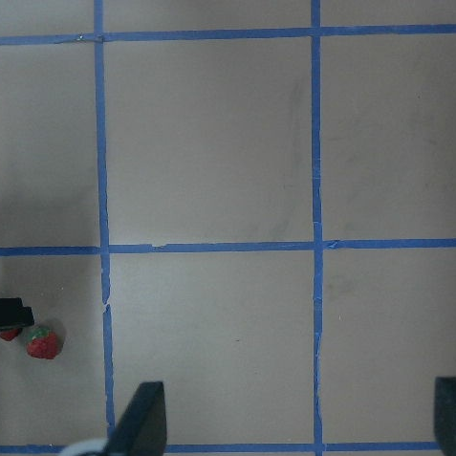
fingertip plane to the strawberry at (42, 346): 0.314 m.
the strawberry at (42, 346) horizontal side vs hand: Left.
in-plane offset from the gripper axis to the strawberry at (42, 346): 0.257 m to the left and 0.102 m down.
